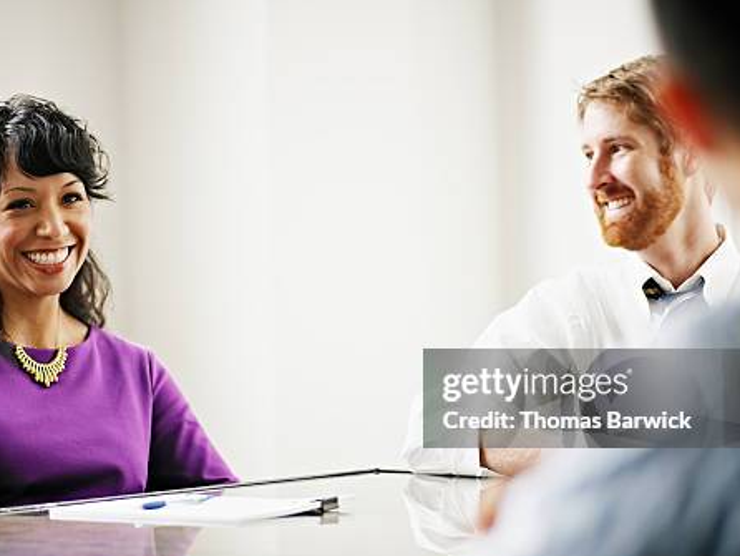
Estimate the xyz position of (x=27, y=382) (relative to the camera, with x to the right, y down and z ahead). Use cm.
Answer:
(-56, 17, 230)

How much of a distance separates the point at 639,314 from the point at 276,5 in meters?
2.06

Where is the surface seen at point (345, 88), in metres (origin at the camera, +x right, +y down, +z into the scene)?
(-0.07, -0.58, 4.32)

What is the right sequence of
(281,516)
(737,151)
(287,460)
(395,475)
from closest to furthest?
(737,151) < (281,516) < (395,475) < (287,460)

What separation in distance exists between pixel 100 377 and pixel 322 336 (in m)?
1.92

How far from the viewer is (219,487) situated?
2170 millimetres

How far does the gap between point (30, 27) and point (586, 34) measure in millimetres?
1667

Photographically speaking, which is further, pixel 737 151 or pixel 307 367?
pixel 307 367

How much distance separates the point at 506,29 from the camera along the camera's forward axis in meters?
4.46

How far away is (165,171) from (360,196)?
67 cm

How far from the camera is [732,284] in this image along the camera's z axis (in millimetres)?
2536

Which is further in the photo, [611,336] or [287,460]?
[287,460]

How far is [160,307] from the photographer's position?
4.54 metres

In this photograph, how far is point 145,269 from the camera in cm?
458

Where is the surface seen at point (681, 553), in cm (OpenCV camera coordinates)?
(10, 9, 47)

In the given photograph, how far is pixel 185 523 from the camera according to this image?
166 centimetres

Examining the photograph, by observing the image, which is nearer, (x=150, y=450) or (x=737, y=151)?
(x=737, y=151)

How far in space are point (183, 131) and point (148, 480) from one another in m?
2.18

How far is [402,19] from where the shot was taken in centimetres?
429

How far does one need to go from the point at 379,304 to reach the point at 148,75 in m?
1.07

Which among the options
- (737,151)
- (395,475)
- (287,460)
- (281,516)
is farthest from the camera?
(287,460)

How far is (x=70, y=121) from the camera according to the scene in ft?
7.96

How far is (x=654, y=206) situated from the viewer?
2.64 metres
